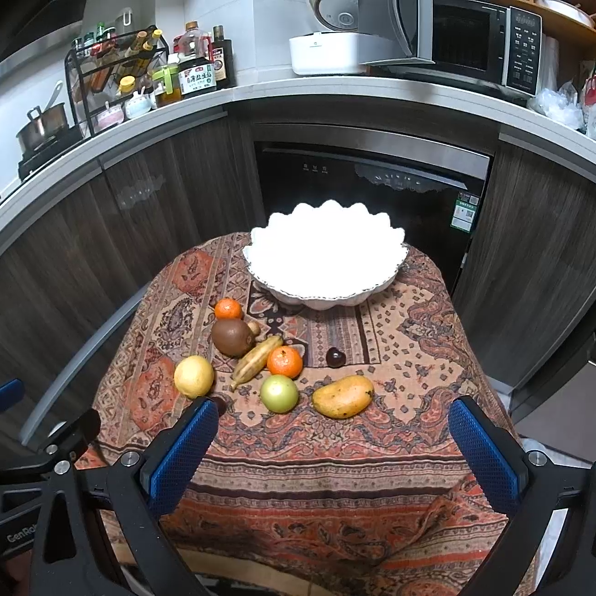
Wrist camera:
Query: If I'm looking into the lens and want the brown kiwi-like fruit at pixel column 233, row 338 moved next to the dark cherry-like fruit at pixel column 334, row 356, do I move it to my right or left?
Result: Left.
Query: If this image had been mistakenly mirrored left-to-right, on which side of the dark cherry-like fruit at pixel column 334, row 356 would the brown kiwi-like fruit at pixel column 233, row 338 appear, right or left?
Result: Right.
